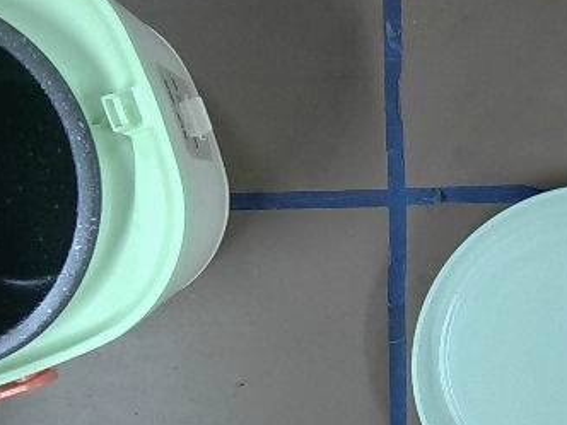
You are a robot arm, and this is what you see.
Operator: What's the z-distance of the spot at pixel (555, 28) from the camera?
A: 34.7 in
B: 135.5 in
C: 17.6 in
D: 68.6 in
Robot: C
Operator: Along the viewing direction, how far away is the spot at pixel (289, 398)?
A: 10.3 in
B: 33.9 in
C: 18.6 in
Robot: C
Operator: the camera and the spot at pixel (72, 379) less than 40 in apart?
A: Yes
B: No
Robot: A
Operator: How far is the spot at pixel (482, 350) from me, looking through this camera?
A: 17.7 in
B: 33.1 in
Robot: A
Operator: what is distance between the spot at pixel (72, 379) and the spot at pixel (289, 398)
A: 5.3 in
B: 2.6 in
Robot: A
